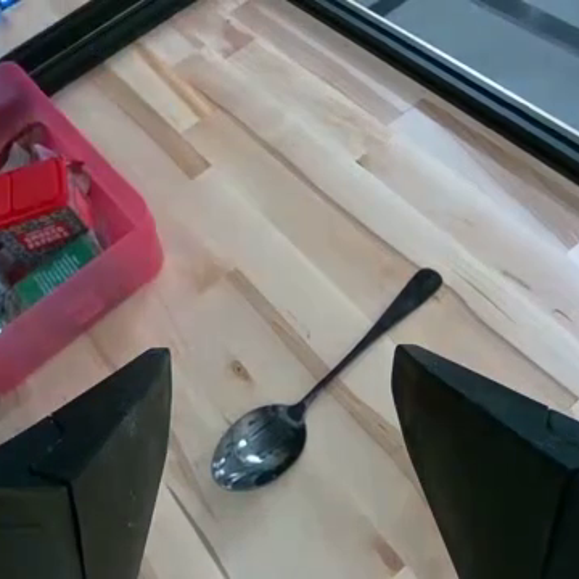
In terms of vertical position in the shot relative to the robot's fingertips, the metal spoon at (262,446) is further down.
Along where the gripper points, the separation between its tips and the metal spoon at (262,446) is 6.9 in.
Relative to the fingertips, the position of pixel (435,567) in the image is lower.
